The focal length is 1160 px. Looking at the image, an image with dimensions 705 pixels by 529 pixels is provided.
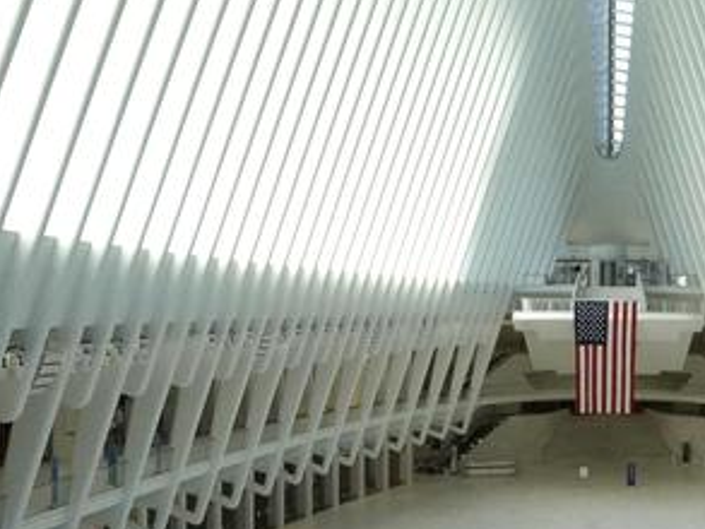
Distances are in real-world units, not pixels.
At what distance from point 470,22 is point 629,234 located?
26.6 metres

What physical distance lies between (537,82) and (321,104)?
15.1 meters

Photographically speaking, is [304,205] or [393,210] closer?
[304,205]

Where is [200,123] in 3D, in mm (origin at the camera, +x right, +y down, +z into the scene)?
(-1893, -1780, 15121)

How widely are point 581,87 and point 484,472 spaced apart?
13344mm

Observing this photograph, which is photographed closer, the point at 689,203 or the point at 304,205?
the point at 304,205

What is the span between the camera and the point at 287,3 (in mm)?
15912

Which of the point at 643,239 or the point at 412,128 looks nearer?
the point at 412,128

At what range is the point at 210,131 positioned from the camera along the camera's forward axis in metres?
15.4

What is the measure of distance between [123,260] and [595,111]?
105ft

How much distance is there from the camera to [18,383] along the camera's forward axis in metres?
13.2

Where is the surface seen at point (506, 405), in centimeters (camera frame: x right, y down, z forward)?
(603, 551, 4488)

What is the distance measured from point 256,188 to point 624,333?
16.5 metres

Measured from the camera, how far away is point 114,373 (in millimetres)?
15884

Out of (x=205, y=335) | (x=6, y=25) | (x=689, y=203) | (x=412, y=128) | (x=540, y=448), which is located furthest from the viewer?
(x=540, y=448)

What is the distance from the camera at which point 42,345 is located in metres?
13.2

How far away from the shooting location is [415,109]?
23.1 meters

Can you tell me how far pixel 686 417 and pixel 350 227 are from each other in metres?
25.1

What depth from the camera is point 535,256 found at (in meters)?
41.2

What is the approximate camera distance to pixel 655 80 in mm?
34798

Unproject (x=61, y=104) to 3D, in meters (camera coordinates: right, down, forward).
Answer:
(-2.92, -1.62, 12.27)

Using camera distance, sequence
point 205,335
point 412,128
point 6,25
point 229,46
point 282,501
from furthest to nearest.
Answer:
point 282,501
point 412,128
point 205,335
point 229,46
point 6,25

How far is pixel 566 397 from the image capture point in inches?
1728
